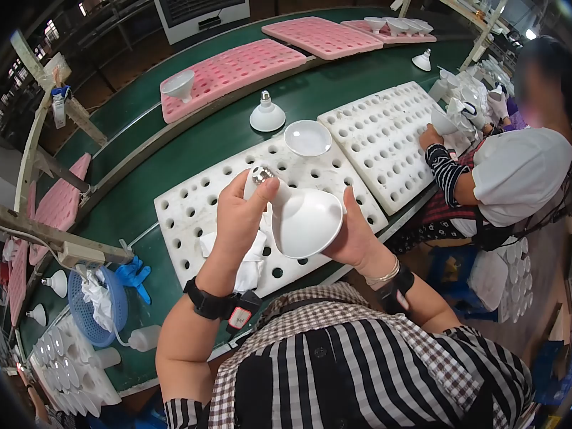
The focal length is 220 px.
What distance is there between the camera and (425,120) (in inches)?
25.28

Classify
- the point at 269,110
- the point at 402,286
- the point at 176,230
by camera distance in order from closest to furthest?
the point at 402,286 < the point at 176,230 < the point at 269,110

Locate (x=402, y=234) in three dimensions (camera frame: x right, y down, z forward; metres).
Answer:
(0.529, 0.090, 0.895)

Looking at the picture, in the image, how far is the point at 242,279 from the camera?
465 millimetres

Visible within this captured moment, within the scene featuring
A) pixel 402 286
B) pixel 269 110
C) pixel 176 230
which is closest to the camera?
pixel 402 286

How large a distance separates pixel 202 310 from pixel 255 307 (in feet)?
0.238

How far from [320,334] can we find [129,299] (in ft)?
2.038

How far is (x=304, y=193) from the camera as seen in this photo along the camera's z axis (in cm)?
29.5

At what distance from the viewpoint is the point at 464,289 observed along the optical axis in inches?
31.03

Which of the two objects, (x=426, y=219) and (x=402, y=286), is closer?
(x=402, y=286)

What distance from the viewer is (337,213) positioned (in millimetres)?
297

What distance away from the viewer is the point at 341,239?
32.3 cm

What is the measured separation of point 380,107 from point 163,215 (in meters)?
0.778

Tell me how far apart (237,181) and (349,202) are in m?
0.150

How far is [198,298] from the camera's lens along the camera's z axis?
259 millimetres

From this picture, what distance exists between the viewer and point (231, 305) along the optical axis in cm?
27.6

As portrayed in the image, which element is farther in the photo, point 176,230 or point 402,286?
point 176,230

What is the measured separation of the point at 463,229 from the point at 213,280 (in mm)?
679

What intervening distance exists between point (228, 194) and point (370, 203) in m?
0.407

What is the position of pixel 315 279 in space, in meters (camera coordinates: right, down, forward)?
(0.074, 0.163, 0.531)

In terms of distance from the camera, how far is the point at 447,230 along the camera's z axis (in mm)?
589

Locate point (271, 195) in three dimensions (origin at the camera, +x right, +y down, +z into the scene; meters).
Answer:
(-0.017, -0.022, 0.259)
